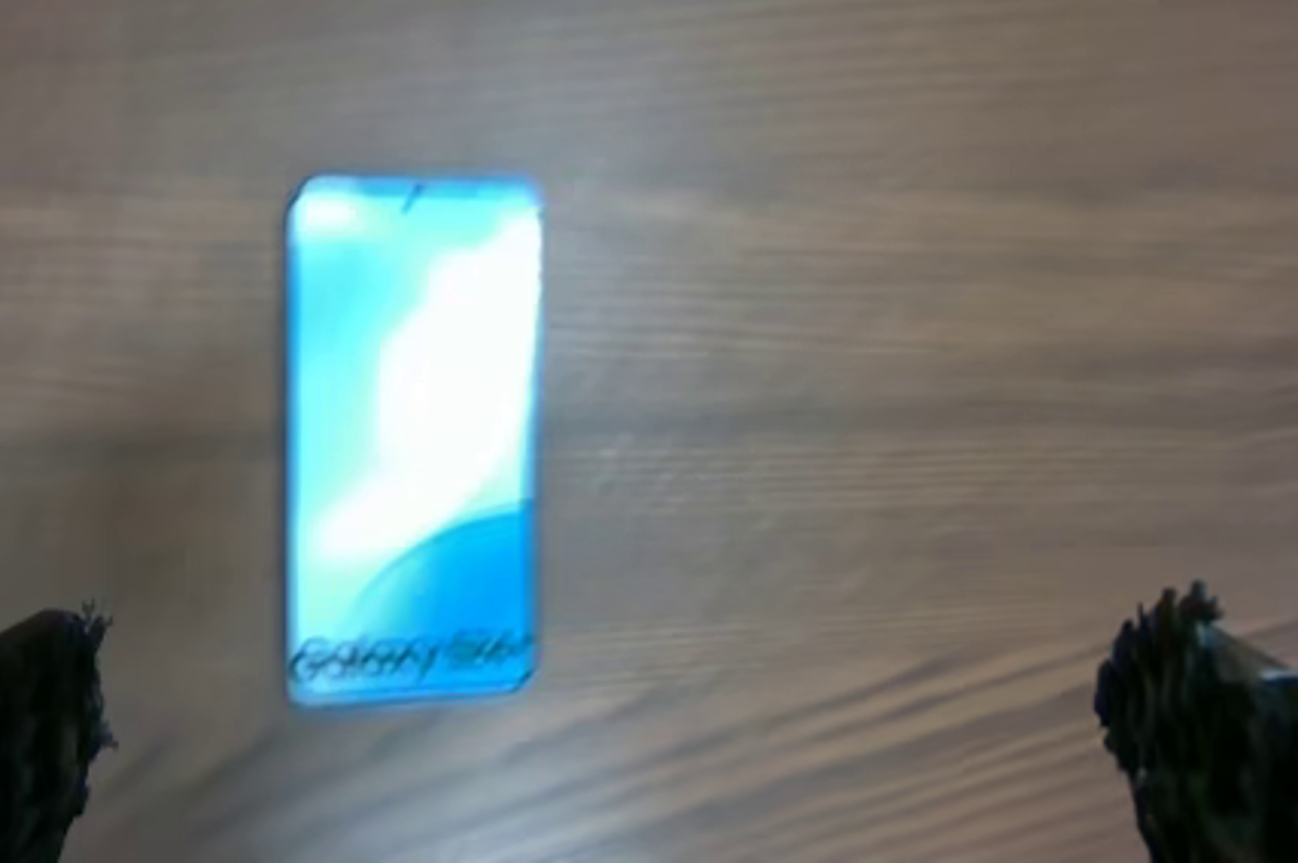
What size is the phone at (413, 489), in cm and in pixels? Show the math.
Actual size ≈ 16.2 cm
Endpoints: (413, 177), (413, 697)
Size in pixels = 697 - 177 = 520 px
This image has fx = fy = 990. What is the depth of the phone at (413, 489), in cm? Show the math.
Depth = focal length · actual size / size in pixels = 990 · 16.2 / 520 = 30.8 cm
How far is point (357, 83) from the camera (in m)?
0.315
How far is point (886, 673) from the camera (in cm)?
34.7
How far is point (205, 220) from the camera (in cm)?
30.3
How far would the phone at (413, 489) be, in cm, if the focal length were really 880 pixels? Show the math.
Depth = focal length · actual size / size in pixels = 880 · 16.2 / 520 = 27.4 cm
